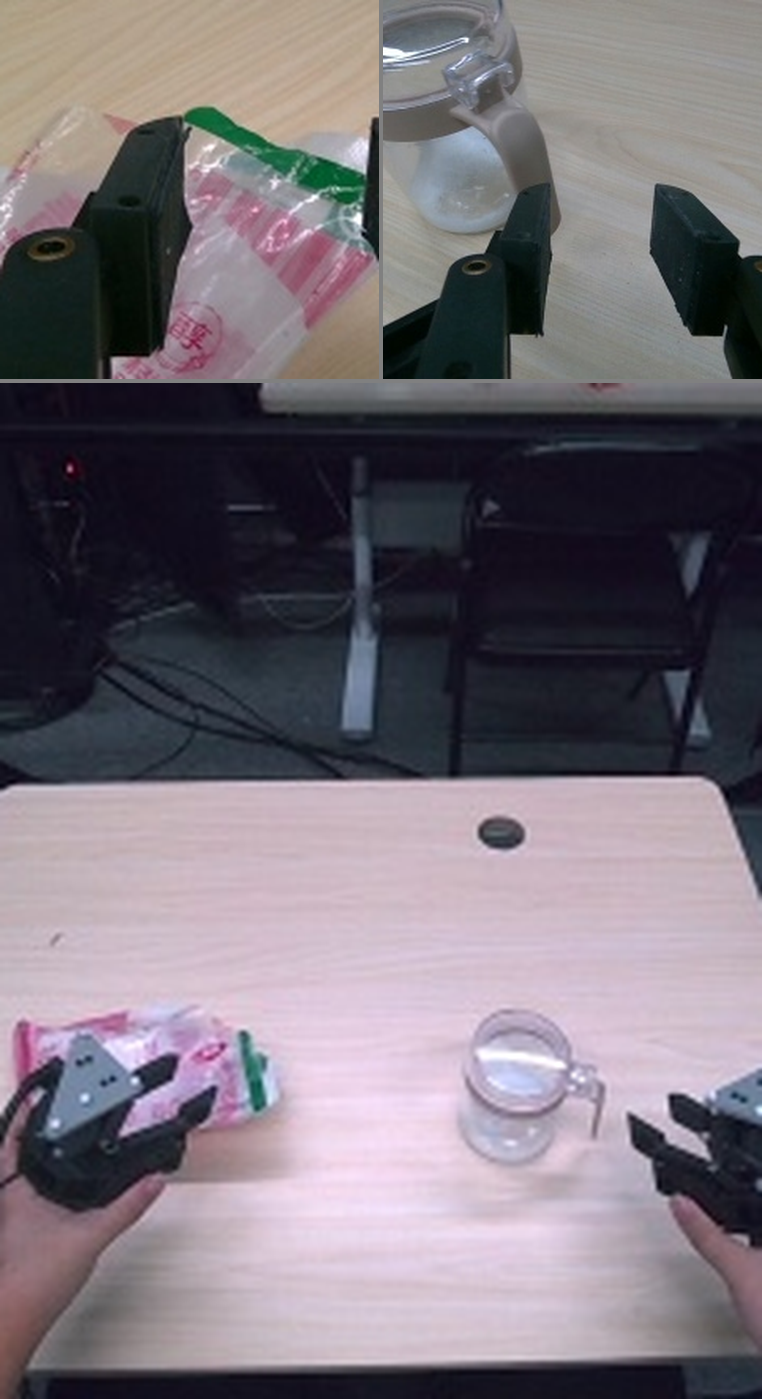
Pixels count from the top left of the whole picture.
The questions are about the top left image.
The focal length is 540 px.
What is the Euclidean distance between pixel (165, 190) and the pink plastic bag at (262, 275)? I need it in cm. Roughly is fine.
About 8 cm apart.
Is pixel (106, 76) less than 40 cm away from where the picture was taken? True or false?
True.
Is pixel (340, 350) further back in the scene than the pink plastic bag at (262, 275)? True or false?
True.
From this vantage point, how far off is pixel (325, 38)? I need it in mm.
The camera is 281 mm from pixel (325, 38).
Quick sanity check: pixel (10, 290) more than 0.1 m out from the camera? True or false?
False.
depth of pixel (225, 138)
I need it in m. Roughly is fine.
Looks like 0.18 m.
